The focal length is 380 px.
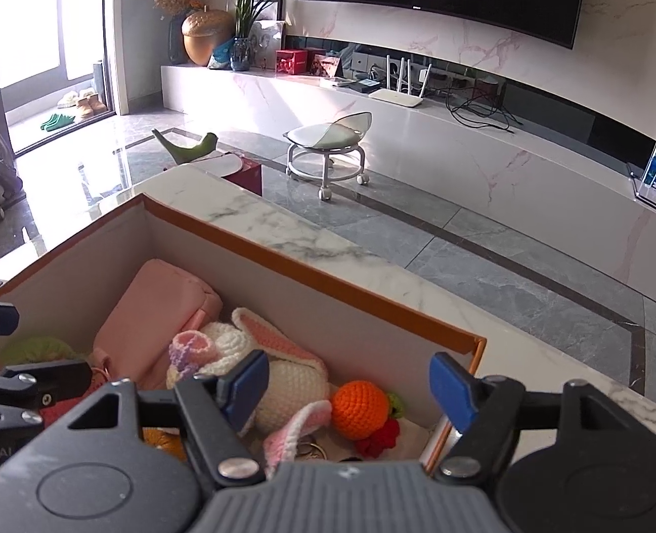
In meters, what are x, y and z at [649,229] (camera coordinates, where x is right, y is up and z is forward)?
(1.045, 0.123, 0.905)

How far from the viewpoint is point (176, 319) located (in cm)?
26.2

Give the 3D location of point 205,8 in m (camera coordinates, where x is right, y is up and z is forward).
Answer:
(-0.732, 1.484, 1.737)

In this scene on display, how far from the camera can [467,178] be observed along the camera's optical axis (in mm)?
1279

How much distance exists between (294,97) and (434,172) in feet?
2.353

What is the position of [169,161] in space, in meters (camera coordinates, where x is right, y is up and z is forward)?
(-0.726, 0.476, 1.581)

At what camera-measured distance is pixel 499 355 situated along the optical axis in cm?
32.8

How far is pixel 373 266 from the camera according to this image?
42.1 centimetres

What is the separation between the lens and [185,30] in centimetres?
172.8

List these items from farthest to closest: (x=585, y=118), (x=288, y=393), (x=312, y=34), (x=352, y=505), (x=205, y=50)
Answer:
(x=205, y=50) → (x=312, y=34) → (x=585, y=118) → (x=288, y=393) → (x=352, y=505)

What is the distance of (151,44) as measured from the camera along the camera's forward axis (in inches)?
80.11

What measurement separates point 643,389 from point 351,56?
172.5 cm

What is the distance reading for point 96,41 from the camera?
266.3 centimetres

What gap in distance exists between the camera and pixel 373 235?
3.857ft

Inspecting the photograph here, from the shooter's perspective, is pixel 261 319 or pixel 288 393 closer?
pixel 288 393

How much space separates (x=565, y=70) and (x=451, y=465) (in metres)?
1.505

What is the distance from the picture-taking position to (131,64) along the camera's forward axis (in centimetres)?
202.7

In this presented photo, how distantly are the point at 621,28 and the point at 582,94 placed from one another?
32.2cm

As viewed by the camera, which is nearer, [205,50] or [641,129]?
[641,129]

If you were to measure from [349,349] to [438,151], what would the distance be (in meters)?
1.208

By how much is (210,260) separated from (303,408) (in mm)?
137

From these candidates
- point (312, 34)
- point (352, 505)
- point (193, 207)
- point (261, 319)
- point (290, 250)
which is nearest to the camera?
point (352, 505)

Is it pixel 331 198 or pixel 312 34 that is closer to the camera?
pixel 331 198
